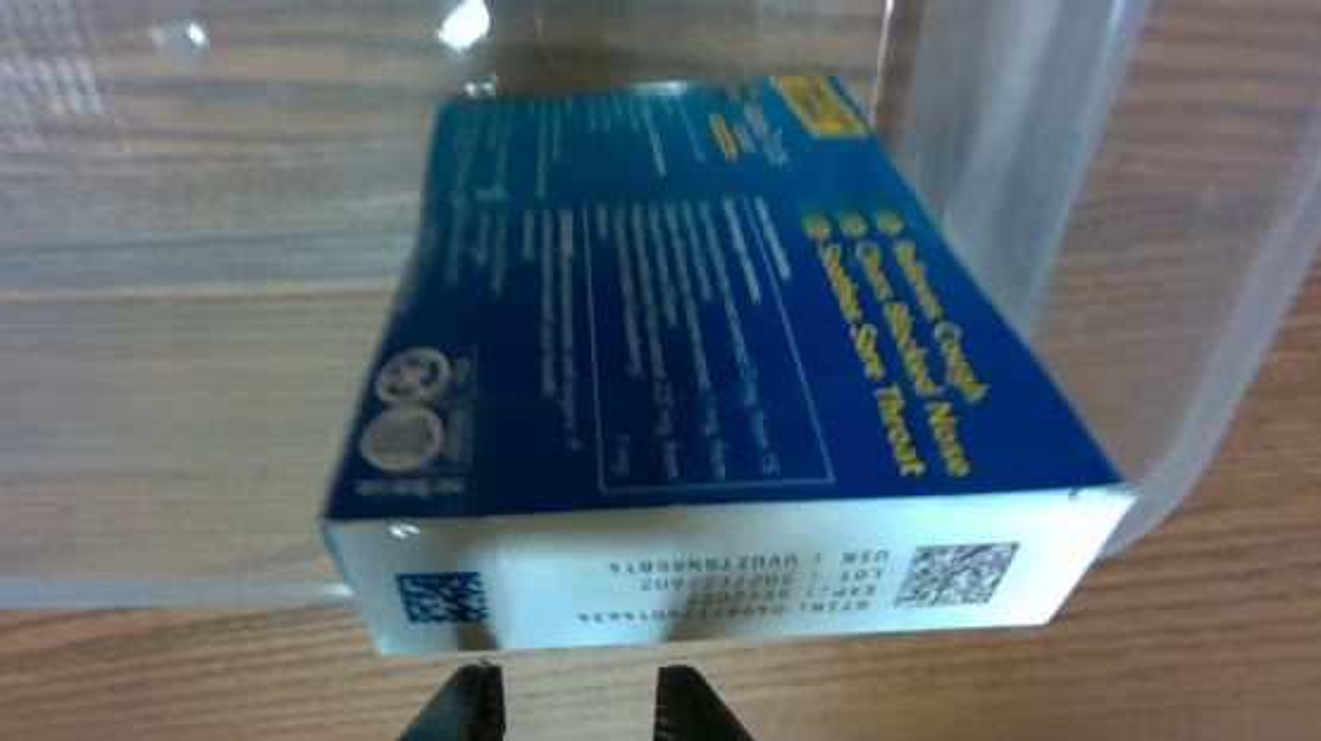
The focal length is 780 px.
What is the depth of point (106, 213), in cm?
17.8
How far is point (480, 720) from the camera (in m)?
0.084
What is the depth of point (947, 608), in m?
0.088
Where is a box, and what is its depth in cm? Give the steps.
Location: (718, 430)
Endpoints: (370, 375), (1023, 345)
Span in the image = sqrt((1023 - 370)**2 + (375 - 345)**2) = 654 px
Physical span ~ 7.7 cm
Depth = focal length * physical span / span in the image = 780 * 7.7 / 654 = 9.2 cm
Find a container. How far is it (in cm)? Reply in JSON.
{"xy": [113, 179], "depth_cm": 17.4}
